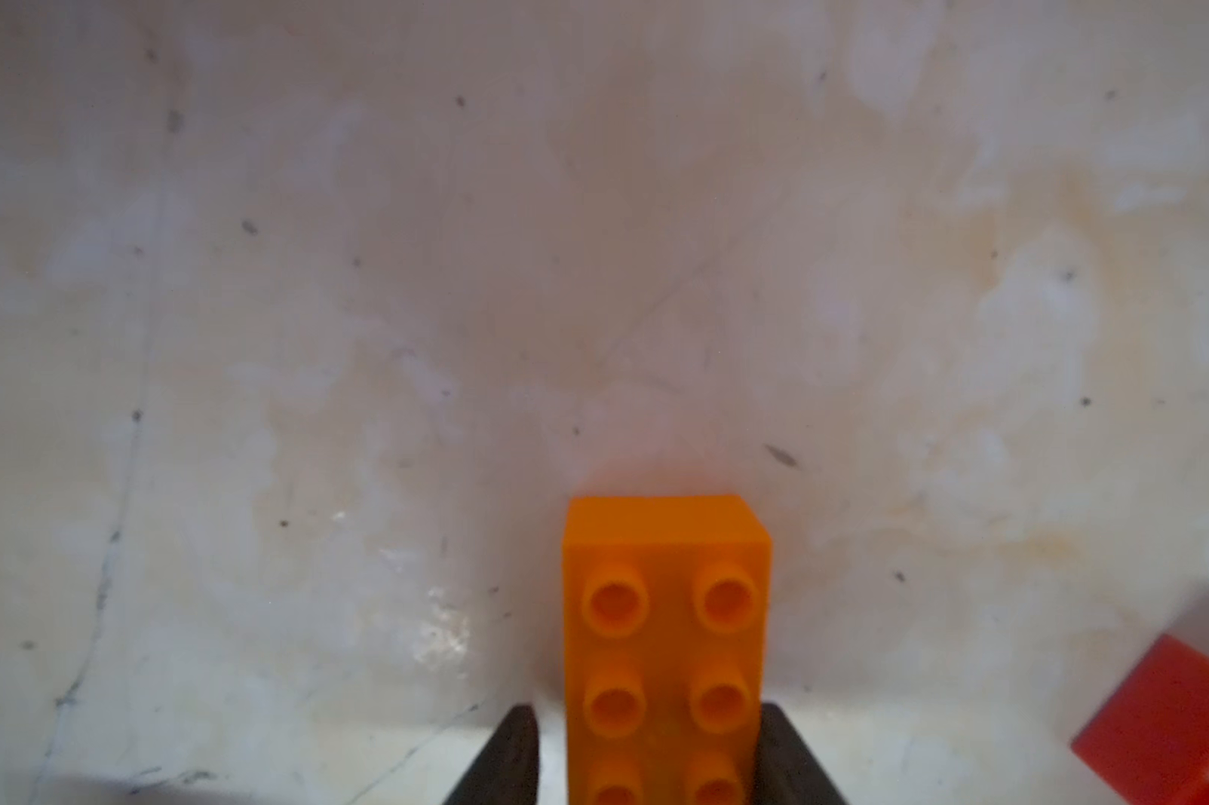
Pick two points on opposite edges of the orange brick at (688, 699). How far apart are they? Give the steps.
Real size ≈ 2.9 cm
Endpoints: (566, 701), (759, 698)
Size in the image = sqrt((759 - 566)^2 + (701 - 698)^2) = 193 px
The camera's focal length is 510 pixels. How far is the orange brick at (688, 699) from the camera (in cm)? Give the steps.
Distance from the camera = focal length * real size / size in the image = 510 * 2.9 / 193 = 7.7 cm
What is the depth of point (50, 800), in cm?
9.6
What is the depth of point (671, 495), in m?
0.092
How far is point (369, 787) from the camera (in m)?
0.101
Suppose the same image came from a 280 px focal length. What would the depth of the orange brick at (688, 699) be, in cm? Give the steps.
Distance from the camera = focal length * real size / size in the image = 280 * 2.9 / 193 = 4.2 cm
